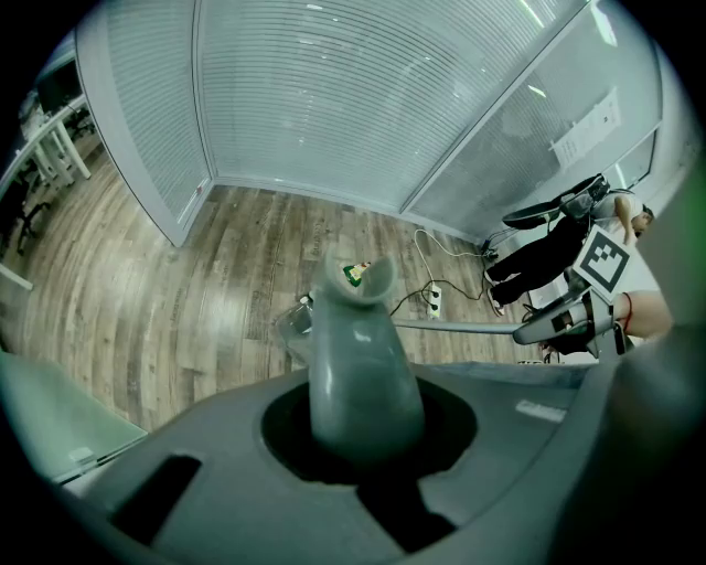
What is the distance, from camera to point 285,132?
23.57 inches

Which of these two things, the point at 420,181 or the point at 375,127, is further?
the point at 420,181

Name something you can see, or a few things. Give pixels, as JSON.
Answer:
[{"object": "dustpan handle", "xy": [360, 353]}]

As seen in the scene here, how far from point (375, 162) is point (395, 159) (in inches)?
4.39

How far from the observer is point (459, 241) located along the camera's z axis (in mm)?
1392

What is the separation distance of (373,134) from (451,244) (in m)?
1.075

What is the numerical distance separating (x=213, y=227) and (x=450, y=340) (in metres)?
1.480

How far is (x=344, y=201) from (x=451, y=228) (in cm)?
98.5

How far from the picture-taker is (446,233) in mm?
1349

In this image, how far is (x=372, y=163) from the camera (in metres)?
0.809

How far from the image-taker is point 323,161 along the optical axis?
776 millimetres

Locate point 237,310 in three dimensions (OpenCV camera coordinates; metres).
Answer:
(-0.492, 0.122, 0.598)

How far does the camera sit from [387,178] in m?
0.899

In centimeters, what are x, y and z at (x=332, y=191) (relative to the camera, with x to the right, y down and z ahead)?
(-15.0, -56.4, 96.1)

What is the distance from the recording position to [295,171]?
812 mm

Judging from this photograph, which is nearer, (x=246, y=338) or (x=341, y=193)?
(x=246, y=338)

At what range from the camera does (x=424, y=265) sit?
107.5cm

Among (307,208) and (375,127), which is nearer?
(375,127)
